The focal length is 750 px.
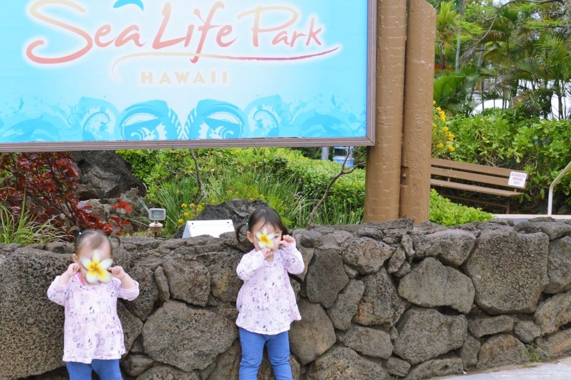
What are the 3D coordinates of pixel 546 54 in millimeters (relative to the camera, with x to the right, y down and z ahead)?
(5698, -2976, 16865)

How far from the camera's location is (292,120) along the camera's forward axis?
4900 millimetres

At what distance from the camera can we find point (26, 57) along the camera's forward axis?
4.30 m

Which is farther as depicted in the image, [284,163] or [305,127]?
[284,163]

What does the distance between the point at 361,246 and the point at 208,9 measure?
1.74m

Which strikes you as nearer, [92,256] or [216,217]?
[92,256]

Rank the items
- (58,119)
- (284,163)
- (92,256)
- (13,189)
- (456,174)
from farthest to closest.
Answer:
(456,174) > (284,163) > (13,189) > (58,119) > (92,256)

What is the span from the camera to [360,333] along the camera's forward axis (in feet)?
14.6

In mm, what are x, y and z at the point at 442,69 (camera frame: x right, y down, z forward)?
(4872, -3769, 23819)

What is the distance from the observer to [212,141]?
4699 mm

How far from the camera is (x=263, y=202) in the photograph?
19.7 feet

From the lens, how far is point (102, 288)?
3620 mm

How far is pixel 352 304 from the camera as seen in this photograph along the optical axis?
14.4 ft

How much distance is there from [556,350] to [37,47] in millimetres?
3754

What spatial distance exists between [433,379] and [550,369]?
762 mm

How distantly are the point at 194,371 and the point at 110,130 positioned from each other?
1528 millimetres

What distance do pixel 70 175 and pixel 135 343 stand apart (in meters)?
2.20

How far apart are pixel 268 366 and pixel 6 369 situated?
140cm

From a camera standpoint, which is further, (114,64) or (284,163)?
(284,163)

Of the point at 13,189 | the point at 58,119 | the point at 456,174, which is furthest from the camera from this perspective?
the point at 456,174

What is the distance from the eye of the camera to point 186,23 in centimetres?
460

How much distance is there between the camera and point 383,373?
4.53m

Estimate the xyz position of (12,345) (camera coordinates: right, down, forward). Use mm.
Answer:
(-1345, 768, 3635)
